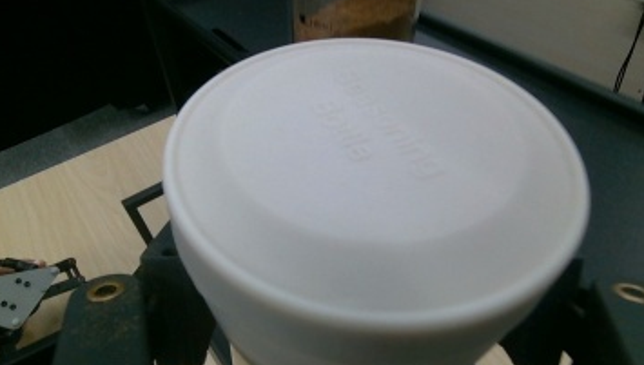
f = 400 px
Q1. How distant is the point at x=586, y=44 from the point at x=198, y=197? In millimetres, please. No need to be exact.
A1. 1552 mm

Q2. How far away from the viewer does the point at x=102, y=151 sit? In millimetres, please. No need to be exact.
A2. 621 mm

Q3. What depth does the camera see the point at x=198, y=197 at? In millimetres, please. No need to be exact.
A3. 60 mm

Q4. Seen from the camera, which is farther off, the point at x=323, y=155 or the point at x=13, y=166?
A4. The point at x=13, y=166

